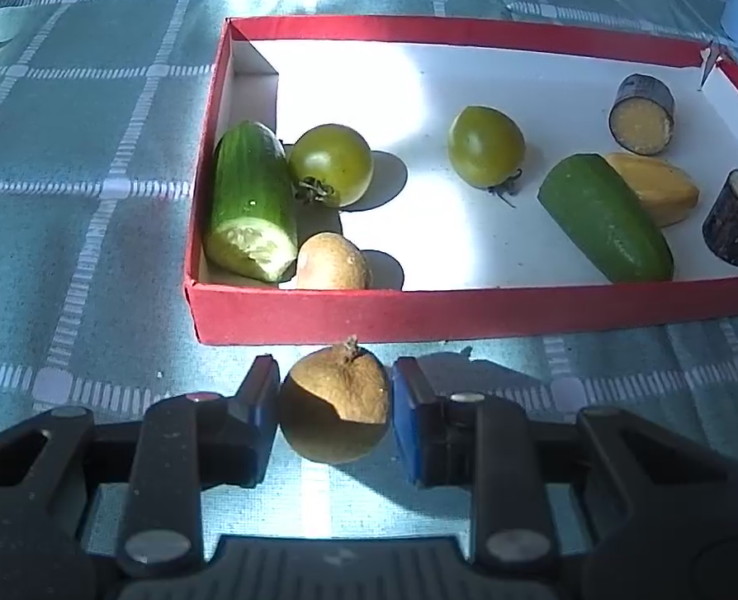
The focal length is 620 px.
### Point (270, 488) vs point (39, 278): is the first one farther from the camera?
No

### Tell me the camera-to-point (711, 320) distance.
Approximately 0.241 m

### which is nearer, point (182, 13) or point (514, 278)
Point (514, 278)

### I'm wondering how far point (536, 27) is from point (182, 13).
Approximately 0.228 m

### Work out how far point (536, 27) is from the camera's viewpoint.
Approximately 0.322 m

